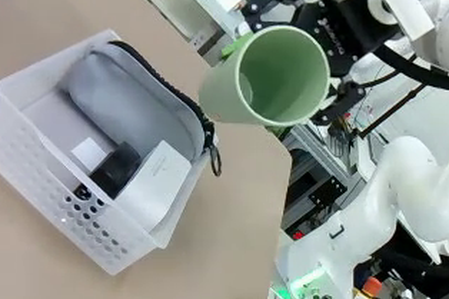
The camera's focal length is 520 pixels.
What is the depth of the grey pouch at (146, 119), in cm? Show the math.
Real span ≈ 9.0 cm
Edge pixels: (126, 142), (174, 88)
Span in pixels = √((174 - 126)² + (142 - 88)²) = 72 px
Depth = focal length · real span / span in pixels = 520 · 9.0 / 72 = 65.0 cm
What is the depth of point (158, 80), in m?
0.609
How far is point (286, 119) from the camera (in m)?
0.457
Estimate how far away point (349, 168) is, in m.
2.013
